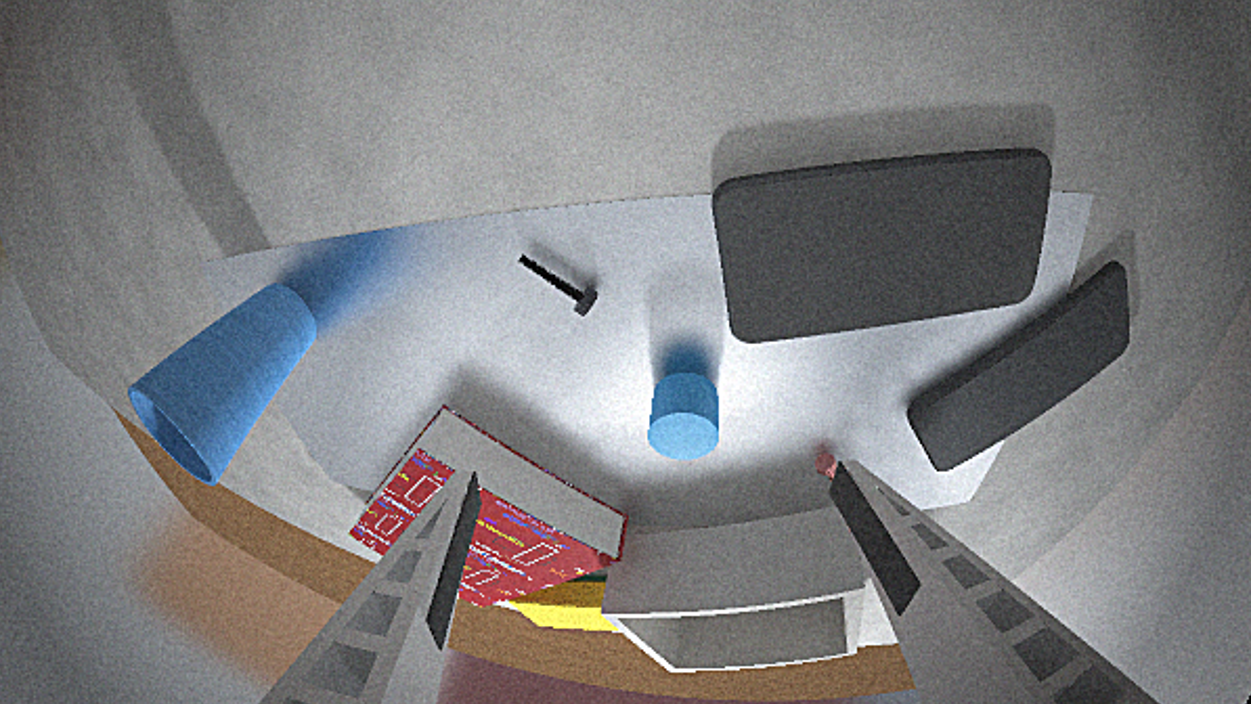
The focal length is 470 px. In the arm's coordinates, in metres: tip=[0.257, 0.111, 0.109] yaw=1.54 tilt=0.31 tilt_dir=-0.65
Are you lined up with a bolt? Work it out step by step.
Bolt: pixel (562, 283)
Going straight down, the gripper lands at: (683, 253)
Gap right in the image ~ -0.048 m
Gap up in the image ~ -0.014 m
Image right, in the arm's axes = (cos(yaw), sin(yaw)) = (cos(1.54), sin(1.54)) = (0.031, 1.000)
Image up, in the arm's axes = (-sin(yaw), cos(yaw)) = (-1.000, 0.031)
Move = gap right * image right + gap up * image up = -0.048 * (0.031, 1.000) + (-0.014) * (-1.000, 0.031) = (0.013, -0.048) m
Target = tip + move = (0.257, 0.111) + (0.013, -0.048) = (0.270, 0.063) m
Distance to move = sqrt(0.013**2 + (-0.048)**2) = 0.050 m
Lined up (within 0.02 m)? 0.050 >= 0.02, so no
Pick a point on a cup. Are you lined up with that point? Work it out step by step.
Cup: pixel (223, 380)
Going straight down, the gripper lands at: (683, 253)
Gap right in the image ~ -0.204 m
Gap up in the image ~ -0.045 m
Image right, in the arm's axes = (cos(yaw), sin(yaw)) = (cos(1.54), sin(1.54)) = (0.031, 1.000)
Image up, in the arm's axes = (-sin(yaw), cos(yaw)) = (-1.000, 0.031)
Move = gap right * image right + gap up * image up = -0.204 * (0.031, 1.000) + (-0.045) * (-1.000, 0.031) = (0.039, -0.205) m
Target = tip + move = (0.257, 0.111) + (0.039, -0.205) = (0.296, -0.094) m
Distance to move = sqrt(0.039**2 + (-0.205)**2) = 0.209 m
Lined up (within 0.02 m)? 0.209 >= 0.02, so no
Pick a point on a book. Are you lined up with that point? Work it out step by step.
Book: pixel (516, 514)
Going straight down, the gripper lands at: (683, 253)
Gap right in the image ~ -0.074 m
Gap up in the image ~ -0.154 m
Image right, in the arm's axes = (cos(yaw), sin(yaw)) = (cos(1.54), sin(1.54)) = (0.031, 1.000)
Image up, in the arm's axes = (-sin(yaw), cos(yaw)) = (-1.000, 0.031)
Move = gap right * image right + gap up * image up = -0.074 * (0.031, 1.000) + (-0.154) * (-1.000, 0.031) = (0.152, -0.079) m
Target = tip + move = (0.257, 0.111) + (0.152, -0.079) = (0.409, 0.032) m
Distance to move = sqrt(0.152**2 + (-0.079)**2) = 0.171 m
Lined up (within 0.02 m)? 0.171 >= 0.02, so no
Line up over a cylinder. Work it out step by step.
Cylinder: pixel (684, 418)
Going straight down, the gripper lands at: (683, 253)
Gap right in the image ~ 0.009 m
Gap up in the image ~ -0.064 m
Image right, in the arm's axes = (cos(yaw), sin(yaw)) = (cos(1.54), sin(1.54)) = (0.031, 1.000)
Image up, in the arm's axes = (-sin(yaw), cos(yaw)) = (-1.000, 0.031)
Move = gap right * image right + gap up * image up = 0.009 * (0.031, 1.000) + (-0.064) * (-1.000, 0.031) = (0.064, 0.007) m
Target = tip + move = (0.257, 0.111) + (0.064, 0.007) = (0.321, 0.118) m
Distance to move = sqrt(0.064**2 + 0.007**2) = 0.064 m
Lined up before the move (within 0.02 m)? 0.064 >= 0.02, so no
